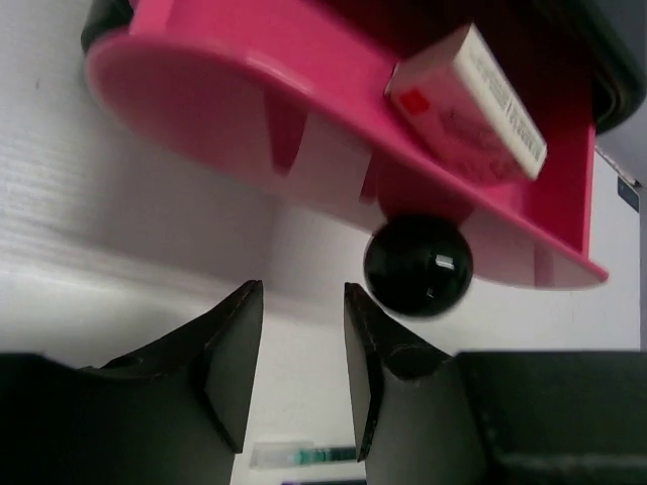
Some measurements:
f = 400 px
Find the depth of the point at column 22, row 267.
18.3 cm
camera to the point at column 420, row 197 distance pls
10.3 cm
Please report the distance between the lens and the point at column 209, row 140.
9.9 cm
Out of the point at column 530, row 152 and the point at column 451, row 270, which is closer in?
the point at column 451, row 270
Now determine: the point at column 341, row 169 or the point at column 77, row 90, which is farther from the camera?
the point at column 77, row 90
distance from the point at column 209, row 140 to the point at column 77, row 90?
14.9 cm
